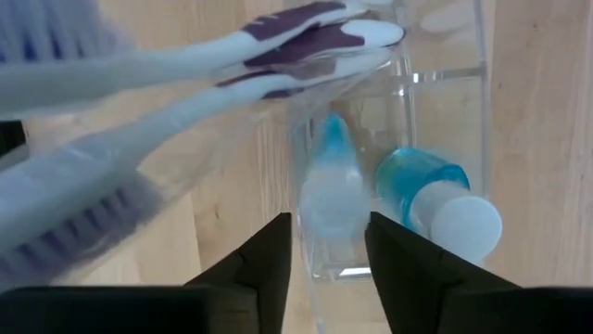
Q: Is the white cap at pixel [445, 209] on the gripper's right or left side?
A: Right.
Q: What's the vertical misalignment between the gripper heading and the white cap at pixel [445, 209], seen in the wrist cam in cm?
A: 0.9 cm up.
